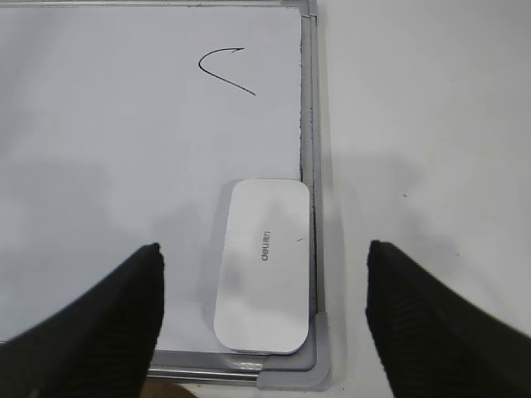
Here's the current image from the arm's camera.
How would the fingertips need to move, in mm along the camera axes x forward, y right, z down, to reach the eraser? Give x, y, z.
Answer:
[157, -2, 32]
